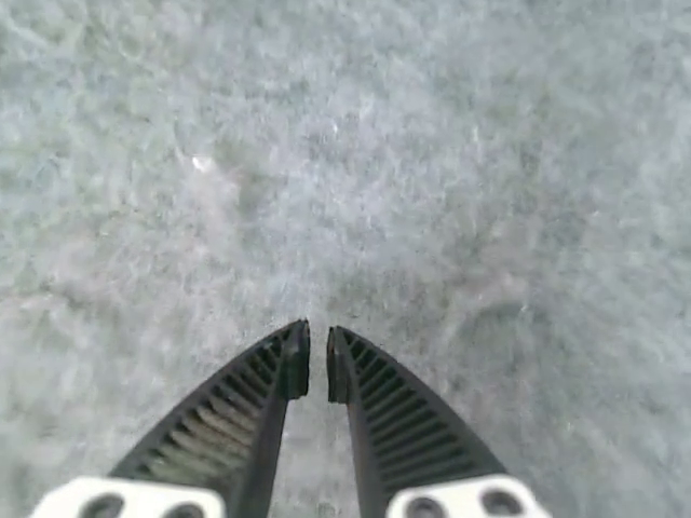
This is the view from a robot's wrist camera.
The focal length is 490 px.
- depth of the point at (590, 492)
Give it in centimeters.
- 15.5 cm
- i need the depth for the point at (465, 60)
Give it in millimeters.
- 173 mm
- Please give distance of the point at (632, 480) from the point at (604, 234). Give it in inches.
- 3.2 in
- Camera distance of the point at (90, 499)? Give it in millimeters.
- 71 mm
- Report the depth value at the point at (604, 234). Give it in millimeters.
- 168 mm
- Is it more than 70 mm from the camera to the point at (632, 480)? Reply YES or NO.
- YES
